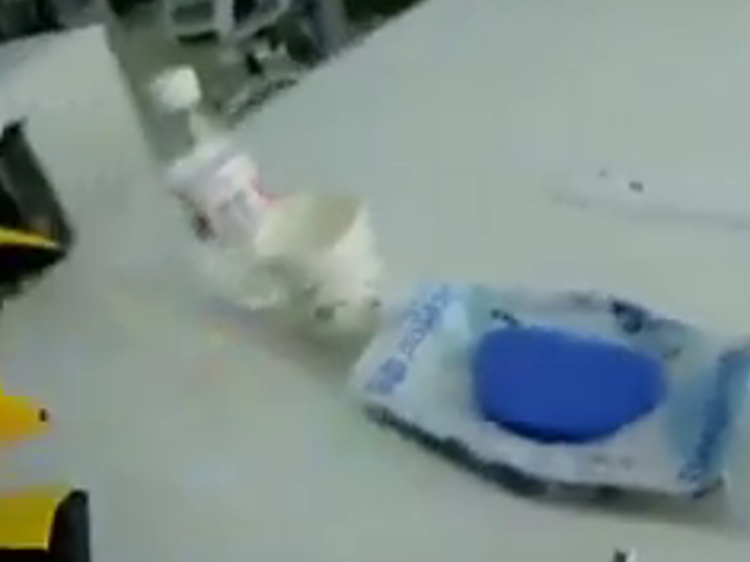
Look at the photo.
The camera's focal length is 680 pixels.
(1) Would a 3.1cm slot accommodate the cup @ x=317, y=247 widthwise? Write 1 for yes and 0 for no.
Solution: 0
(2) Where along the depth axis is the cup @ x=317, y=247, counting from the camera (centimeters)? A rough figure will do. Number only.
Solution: 38
